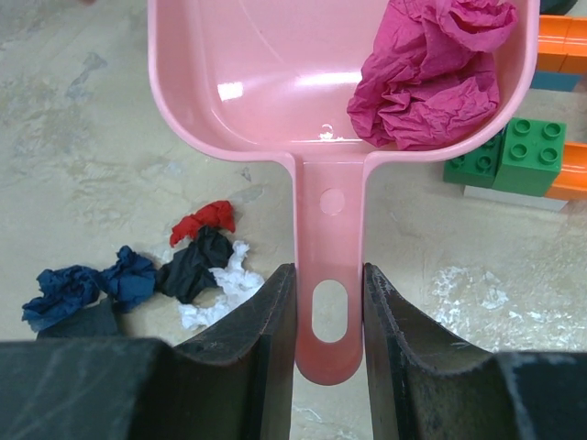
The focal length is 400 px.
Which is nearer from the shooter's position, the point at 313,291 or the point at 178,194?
the point at 313,291

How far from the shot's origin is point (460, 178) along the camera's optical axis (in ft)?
0.819

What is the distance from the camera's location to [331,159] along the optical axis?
0.456ft

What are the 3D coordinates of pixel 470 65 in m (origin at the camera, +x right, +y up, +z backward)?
(0.061, 0.053, -0.132)

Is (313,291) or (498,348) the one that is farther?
(498,348)

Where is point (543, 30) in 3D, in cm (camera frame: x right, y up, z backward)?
(17.2, 13.1, -25.7)

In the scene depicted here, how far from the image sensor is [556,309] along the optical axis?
0.766 ft

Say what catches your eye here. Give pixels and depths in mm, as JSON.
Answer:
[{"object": "dustpan", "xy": [240, 82], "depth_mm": 171}]

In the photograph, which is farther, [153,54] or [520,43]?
[153,54]

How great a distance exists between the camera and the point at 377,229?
0.285 meters

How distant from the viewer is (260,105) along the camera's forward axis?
169mm

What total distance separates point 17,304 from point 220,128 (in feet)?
0.984

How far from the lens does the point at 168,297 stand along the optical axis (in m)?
0.318

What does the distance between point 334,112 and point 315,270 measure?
67 millimetres

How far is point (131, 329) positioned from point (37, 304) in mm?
74

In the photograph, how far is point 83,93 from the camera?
0.422 metres

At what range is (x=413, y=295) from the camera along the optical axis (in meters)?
0.263

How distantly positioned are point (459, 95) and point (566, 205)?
7.09 inches
